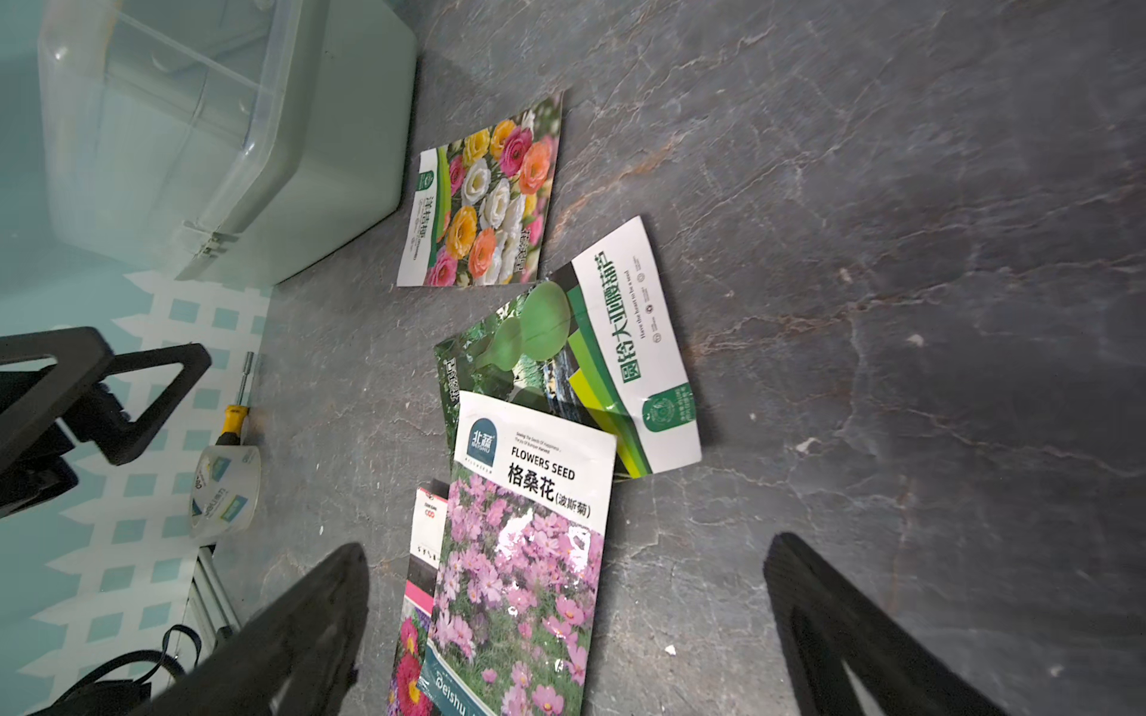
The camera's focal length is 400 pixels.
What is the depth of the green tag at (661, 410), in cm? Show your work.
Actual size ≈ 2.4 cm
Edges: (643, 417), (693, 400)
Size in pixels = √((693 − 643)² + (417 − 400)²) = 53 px
Distance from the camera = focal length × actual size ÷ size in pixels = 400 × 2.4 ÷ 53 = 18.1 cm
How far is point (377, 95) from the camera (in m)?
0.365
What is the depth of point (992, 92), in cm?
13.1
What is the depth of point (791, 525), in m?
0.145
